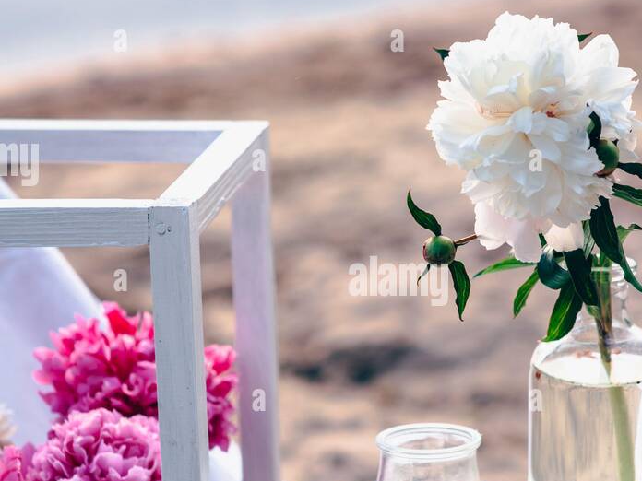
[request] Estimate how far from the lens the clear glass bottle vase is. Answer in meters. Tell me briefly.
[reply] Estimated at 1.52 m.
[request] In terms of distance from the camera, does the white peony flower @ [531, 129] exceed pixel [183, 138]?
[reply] No.
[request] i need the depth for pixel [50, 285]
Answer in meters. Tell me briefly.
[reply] It's roughly 2.01 m from the lens.
